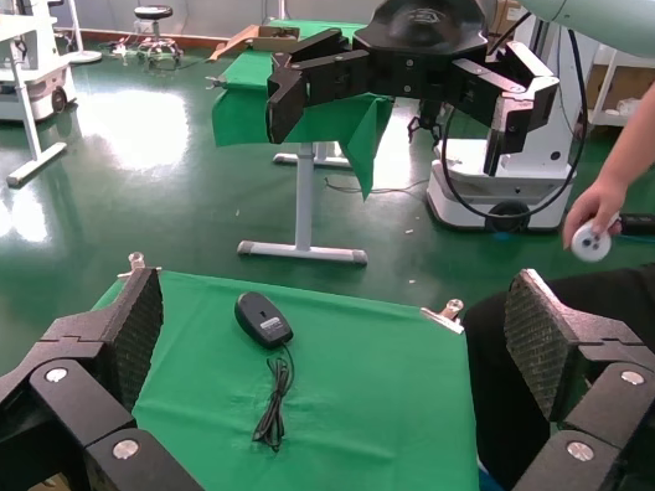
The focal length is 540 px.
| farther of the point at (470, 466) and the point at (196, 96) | point at (196, 96) |
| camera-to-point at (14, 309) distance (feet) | 6.4 |
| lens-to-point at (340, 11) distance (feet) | 15.6 |
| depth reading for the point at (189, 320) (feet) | 2.9 |
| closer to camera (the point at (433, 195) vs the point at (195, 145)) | point at (433, 195) |
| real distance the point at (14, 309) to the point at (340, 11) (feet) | 12.6 |
